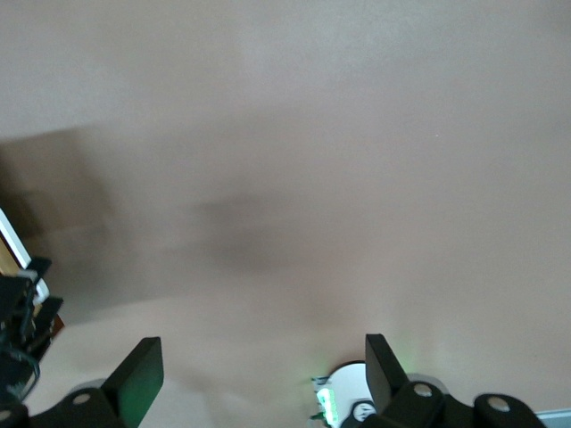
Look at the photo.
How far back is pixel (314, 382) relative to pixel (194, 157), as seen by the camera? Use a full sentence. Behind pixel (194, 157), at a greater camera distance, sits pixel (314, 382), by 0.194 m.
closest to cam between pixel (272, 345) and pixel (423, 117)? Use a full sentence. Between pixel (423, 117) and pixel (272, 345), the nearer to the camera turns out to be pixel (423, 117).
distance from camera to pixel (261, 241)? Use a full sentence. Seen from the camera, pixel (261, 241) lies at a depth of 0.645 m.
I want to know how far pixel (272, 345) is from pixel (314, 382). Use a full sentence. The 3D distance between pixel (272, 345) and pixel (314, 382) comes to 0.141 m.
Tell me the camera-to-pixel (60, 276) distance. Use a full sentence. Pixel (60, 276) sits 0.688 m from the camera.
